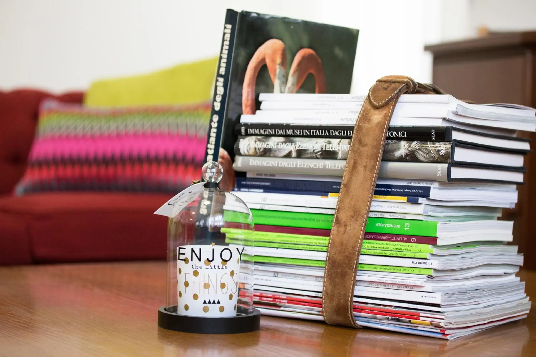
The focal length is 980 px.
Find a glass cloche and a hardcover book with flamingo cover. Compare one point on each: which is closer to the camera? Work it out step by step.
Glass cloche: at (208, 260), depth ≈ 105.7 cm
Hardcover book with flamingo cover: at (274, 66), depth ≈ 129.6 cm
Comparison: 105.7 < 129.6
Closer: glass cloche
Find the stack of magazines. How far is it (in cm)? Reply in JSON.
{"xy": [408, 213], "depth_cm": 110.5}
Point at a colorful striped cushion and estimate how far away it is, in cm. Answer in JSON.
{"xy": [115, 148], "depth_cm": 271.0}
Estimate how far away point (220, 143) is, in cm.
125.0
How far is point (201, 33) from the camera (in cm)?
373.7
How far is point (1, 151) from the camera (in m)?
2.959
